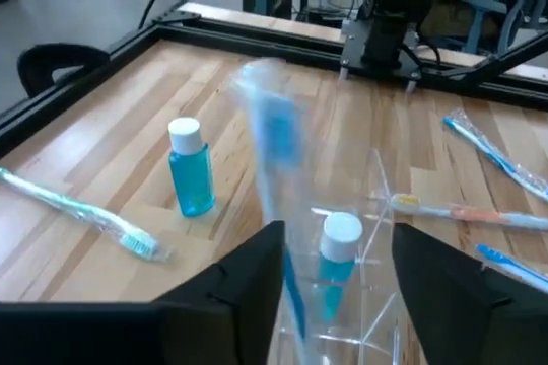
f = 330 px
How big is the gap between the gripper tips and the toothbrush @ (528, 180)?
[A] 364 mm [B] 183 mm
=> [A]
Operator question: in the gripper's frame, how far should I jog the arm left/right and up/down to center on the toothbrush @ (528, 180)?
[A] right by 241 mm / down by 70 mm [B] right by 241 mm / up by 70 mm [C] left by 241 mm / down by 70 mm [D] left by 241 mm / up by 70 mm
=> [A]
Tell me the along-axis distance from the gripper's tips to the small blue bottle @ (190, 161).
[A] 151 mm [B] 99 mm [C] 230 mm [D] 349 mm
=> [A]
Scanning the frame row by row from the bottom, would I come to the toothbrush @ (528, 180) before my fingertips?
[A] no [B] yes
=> [A]
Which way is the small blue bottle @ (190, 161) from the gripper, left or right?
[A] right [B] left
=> [B]
